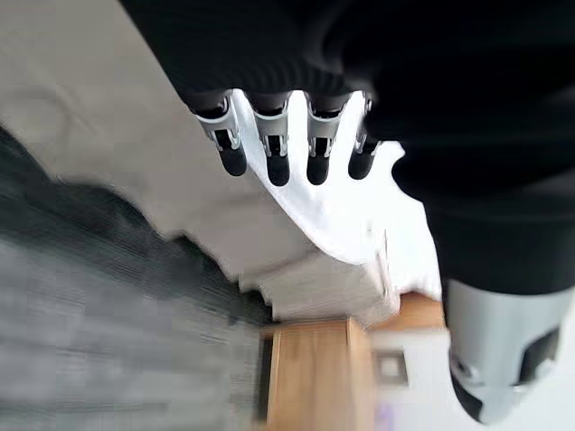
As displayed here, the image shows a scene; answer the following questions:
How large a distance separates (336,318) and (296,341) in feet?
0.550

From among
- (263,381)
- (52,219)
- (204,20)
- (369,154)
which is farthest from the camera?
(263,381)

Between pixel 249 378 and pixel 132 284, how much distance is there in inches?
22.03

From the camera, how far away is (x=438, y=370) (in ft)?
3.345

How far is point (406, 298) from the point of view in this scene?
3.721 feet

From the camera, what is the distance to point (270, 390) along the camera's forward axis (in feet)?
3.097

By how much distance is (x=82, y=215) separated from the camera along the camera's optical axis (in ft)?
2.024

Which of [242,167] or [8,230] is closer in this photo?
[242,167]

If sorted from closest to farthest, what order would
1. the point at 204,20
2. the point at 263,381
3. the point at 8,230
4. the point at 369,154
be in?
the point at 204,20 < the point at 369,154 < the point at 8,230 < the point at 263,381

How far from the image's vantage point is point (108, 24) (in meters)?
0.261

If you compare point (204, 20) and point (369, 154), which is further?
point (369, 154)

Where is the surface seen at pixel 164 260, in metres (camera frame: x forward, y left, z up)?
(0.775, 0.334, -0.124)

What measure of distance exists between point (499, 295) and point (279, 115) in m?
0.106

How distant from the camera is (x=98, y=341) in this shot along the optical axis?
59.2cm

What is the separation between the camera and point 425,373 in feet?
3.376

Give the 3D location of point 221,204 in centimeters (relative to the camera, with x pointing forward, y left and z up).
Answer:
(47.2, 10.8, 1.8)

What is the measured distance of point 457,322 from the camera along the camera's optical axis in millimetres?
86

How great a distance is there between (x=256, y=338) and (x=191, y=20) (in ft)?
3.660

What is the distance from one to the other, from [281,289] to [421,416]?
735 mm

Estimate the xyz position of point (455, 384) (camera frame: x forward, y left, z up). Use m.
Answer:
(0.107, -0.066, -0.067)

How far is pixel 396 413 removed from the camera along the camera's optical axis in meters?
1.003

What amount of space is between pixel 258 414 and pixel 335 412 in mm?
298

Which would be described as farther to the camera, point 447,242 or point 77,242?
point 77,242
